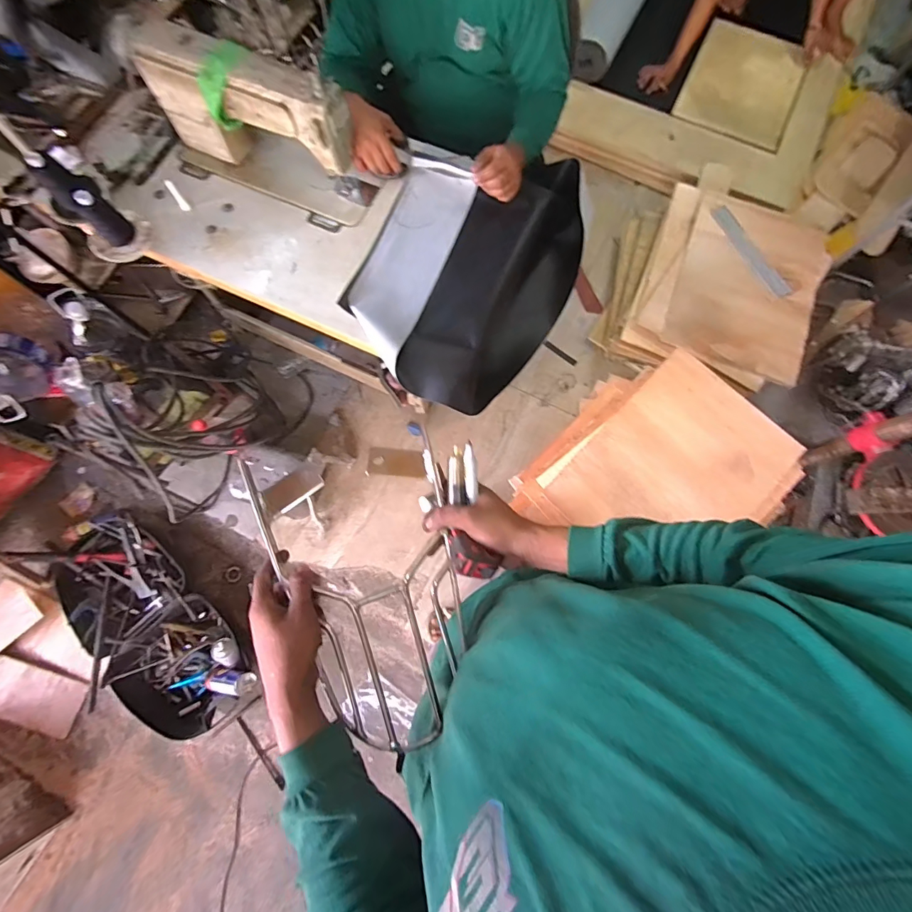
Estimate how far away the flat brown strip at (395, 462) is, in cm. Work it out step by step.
Edges: (367, 460), (423, 465)
Physical span ≈ 7.3 cm
Span in the image = √((423 − 367)² + (465 − 460)²) = 56 px
Focal length ≈ 440 px
Distance from the camera = focal length × physical span / span in the image = 440 × 7.3 / 56 = 57.4 cm
